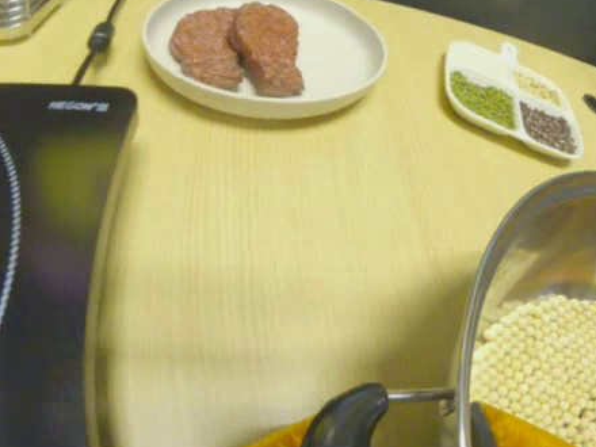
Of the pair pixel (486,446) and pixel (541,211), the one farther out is pixel (541,211).
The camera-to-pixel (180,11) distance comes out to 356 mm.
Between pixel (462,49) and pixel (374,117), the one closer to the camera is pixel (374,117).
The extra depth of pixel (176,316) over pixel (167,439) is 40 mm.
